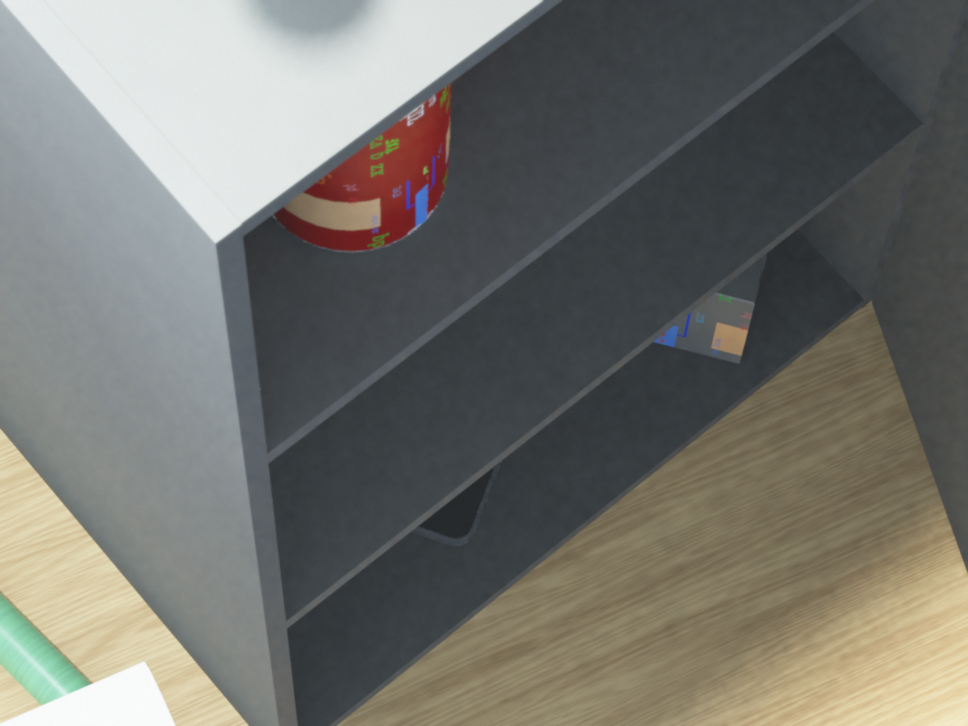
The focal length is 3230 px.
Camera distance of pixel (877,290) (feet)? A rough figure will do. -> 5 feet.
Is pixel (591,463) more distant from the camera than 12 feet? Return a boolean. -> False
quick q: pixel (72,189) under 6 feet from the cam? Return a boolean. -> True
